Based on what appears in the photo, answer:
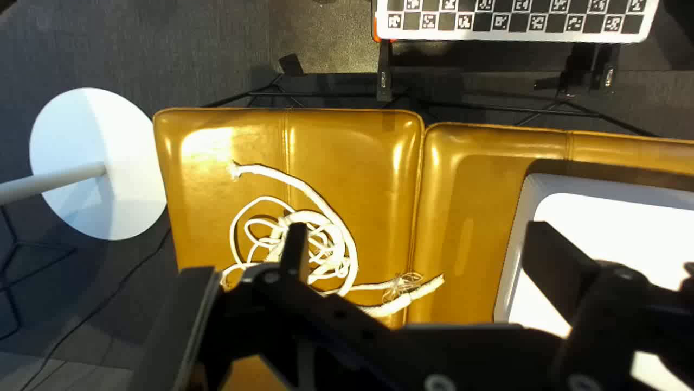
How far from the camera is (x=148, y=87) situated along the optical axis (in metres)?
1.453

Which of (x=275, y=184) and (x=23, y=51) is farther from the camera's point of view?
(x=23, y=51)

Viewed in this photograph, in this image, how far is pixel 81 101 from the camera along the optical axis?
1.484 m

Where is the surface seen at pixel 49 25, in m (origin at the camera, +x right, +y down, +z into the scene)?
(-1.077, -0.615, 1.443)

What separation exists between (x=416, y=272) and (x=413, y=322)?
9.6cm

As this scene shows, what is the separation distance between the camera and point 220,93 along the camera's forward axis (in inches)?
56.01

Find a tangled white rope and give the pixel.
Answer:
(349, 252)

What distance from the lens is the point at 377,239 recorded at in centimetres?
66.9

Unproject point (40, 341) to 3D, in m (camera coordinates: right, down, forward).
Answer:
(-1.373, 0.657, 1.787)

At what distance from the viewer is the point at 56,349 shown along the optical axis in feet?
5.861

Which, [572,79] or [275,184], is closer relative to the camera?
[572,79]

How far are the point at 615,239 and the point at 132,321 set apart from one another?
1.778 meters

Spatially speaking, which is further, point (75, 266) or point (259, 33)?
point (75, 266)

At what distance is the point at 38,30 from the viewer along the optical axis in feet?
4.769

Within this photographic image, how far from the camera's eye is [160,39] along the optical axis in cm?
140.0

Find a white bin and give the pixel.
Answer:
(518, 244)

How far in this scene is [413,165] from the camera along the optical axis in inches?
24.55

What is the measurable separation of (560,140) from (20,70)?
1.837 meters

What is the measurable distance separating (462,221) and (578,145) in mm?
207
